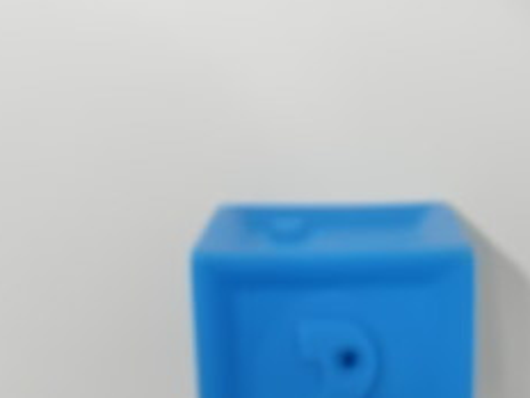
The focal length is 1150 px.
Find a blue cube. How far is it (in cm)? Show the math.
Location: (336, 309)
Edges: (196, 358), (470, 354)
Size in pixels = sqrt((470 - 196)**2 + (358 - 354)**2) = 274 px
True size ~ 5.2 cm
Depth = focal length * true size / size in pixels = 1150 * 5.2 / 274 = 21.8 cm
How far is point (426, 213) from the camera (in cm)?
25.1
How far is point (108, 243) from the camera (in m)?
0.26
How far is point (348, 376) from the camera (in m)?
0.22
